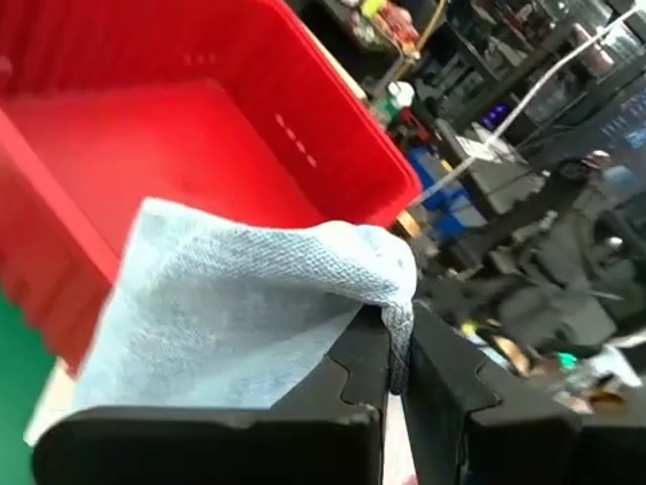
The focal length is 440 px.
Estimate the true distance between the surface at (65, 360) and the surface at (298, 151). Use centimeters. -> Estimated: 52.7 centimeters.
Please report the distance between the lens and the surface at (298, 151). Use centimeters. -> Approximately 82.1 centimeters.
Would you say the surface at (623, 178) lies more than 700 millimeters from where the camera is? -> yes
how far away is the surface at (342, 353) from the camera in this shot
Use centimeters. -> Estimated at 7.6 centimeters.
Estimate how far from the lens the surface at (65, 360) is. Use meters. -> About 0.425 meters.
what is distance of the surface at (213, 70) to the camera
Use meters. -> I'd estimate 0.814 meters.
